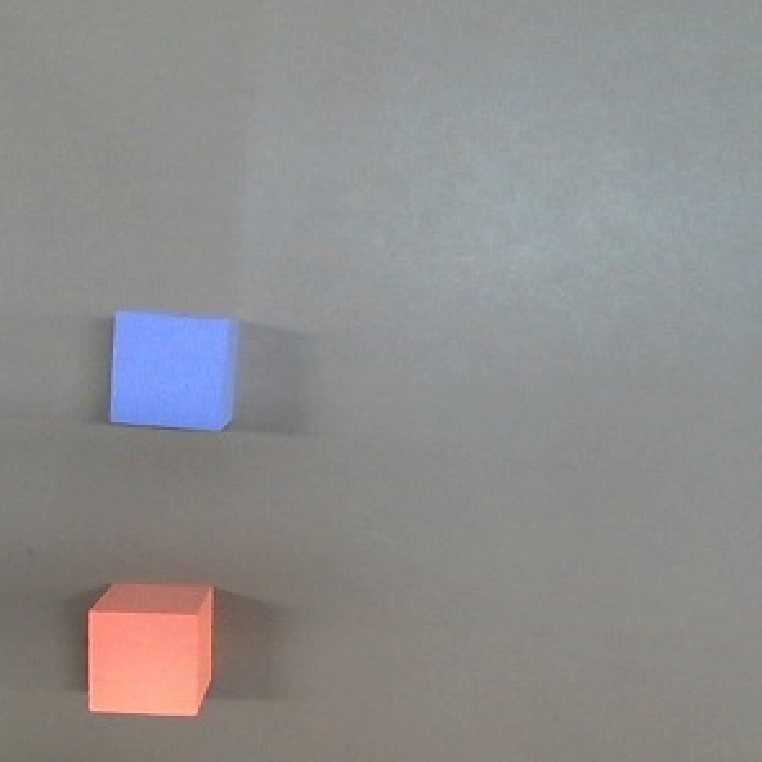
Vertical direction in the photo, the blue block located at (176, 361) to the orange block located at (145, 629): down.
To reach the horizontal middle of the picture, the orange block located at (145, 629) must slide right.
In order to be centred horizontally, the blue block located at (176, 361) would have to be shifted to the right.
